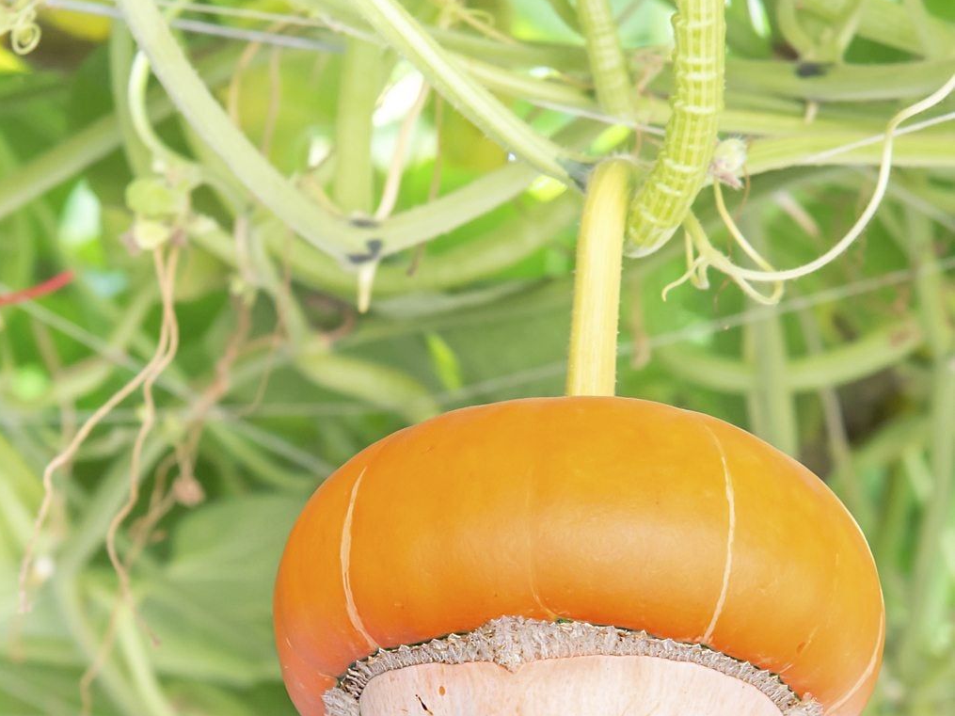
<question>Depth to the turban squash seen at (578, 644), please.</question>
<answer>75.5 cm</answer>
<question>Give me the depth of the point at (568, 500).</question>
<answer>74.0 cm</answer>
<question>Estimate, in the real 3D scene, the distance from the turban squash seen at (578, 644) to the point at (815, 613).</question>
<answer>8.4 cm</answer>
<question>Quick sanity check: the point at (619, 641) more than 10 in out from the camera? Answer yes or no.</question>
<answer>yes</answer>
